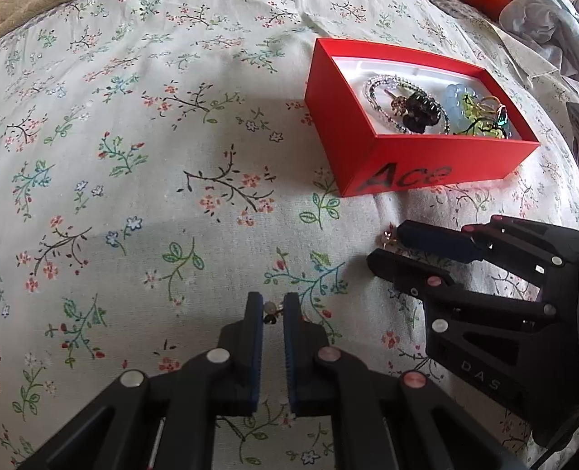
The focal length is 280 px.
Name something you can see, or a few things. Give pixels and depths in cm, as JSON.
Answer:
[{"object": "small gold earring", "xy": [388, 236], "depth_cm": 16.6}]

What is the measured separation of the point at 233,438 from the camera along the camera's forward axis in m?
0.105

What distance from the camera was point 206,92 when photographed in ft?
0.619

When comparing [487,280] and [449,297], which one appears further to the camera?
[487,280]

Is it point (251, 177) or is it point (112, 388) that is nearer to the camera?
point (112, 388)

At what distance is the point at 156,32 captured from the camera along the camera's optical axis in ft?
0.818

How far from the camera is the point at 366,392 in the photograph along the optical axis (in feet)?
0.209

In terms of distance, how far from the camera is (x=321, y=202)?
0.165 meters

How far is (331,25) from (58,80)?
1.073ft

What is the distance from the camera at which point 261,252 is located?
0.484 feet

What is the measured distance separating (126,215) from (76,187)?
5.2 cm

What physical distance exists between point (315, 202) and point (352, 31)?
270mm

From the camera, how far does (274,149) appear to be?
17.6 cm

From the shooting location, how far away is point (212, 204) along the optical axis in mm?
149

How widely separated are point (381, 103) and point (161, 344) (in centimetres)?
19.3

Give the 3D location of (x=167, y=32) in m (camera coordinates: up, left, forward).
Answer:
(0.248, 0.144, 0.249)

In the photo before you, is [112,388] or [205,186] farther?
[205,186]

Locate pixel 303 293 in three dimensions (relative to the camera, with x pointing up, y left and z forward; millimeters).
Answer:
(-30, -8, 143)
